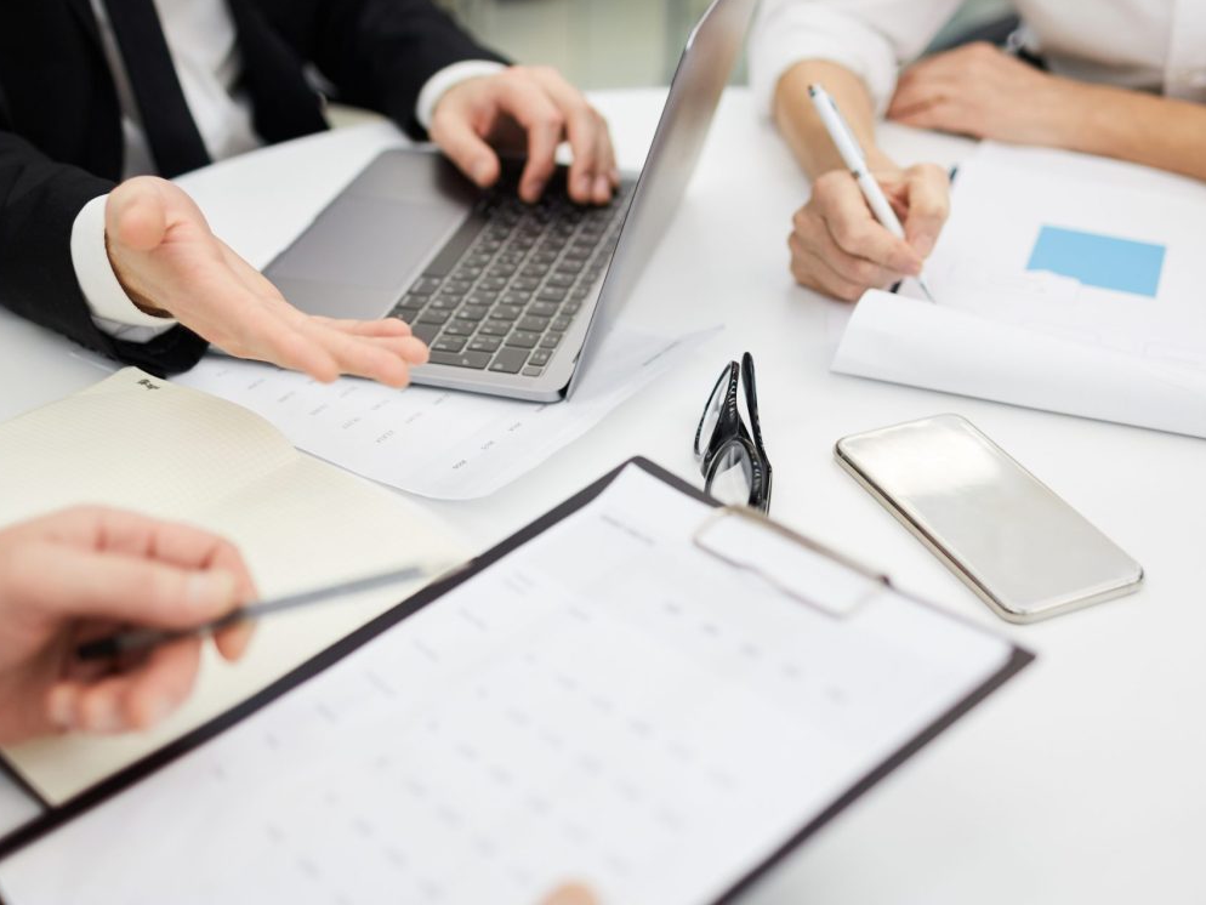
The open notebook located at (152, 479) and the white smartphone located at (987, 519): distance?
31.4 centimetres
What distance is the white smartphone located at (987, 519) from the camera at?
60.7 centimetres
the depth at the open notebook located at (152, 479)?
59.7 centimetres
